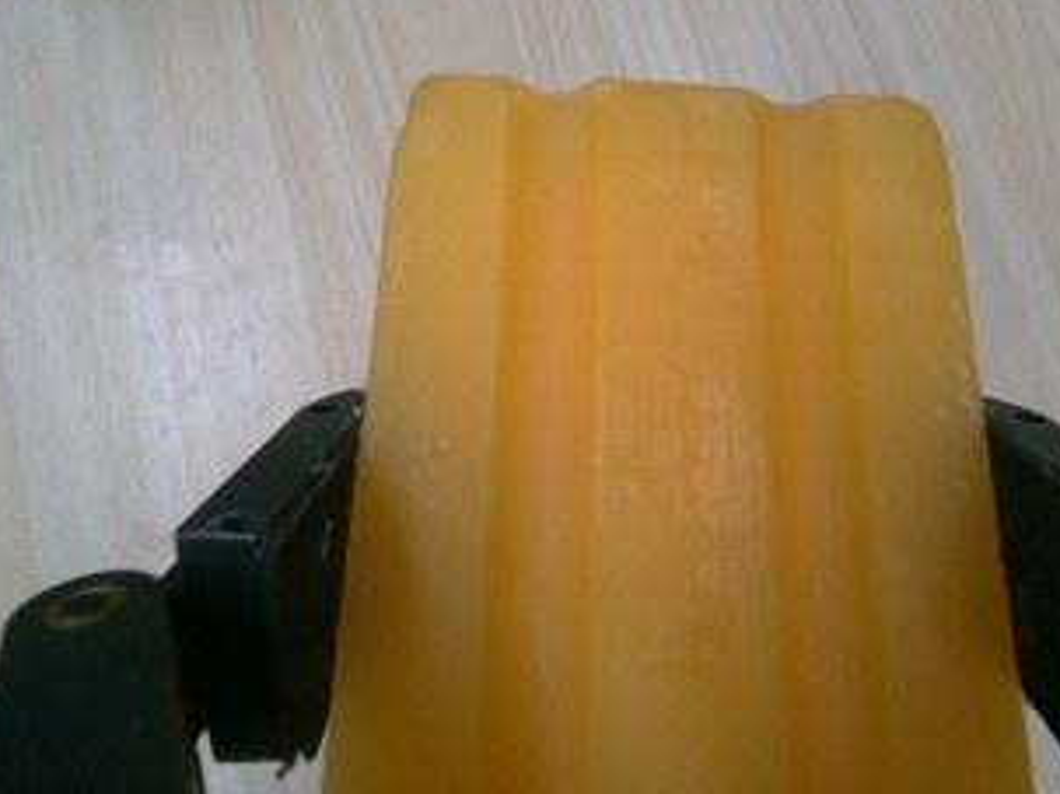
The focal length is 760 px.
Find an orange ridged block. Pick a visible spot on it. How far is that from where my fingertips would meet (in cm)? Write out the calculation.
Where the fingertips would meet: at (646, 418), depth ≈ 11.2 cm
Orange ridged block: at (676, 585), depth ≈ 7.6 cm
Ahead = object depth − fingertip depth = 7.6 − 11.2 = -3.6 cm
Right of the fingertips ≈ 0.0 cm
Down from the fingertips ≈ 1.5 cm
Distance = √(ahead² + right² + down²) = √((-3.6)² + 0.0² + 1.5²) = 3.9 cm
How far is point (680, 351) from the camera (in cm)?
8.2
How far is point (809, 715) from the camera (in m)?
0.07
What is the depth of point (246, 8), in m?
0.23
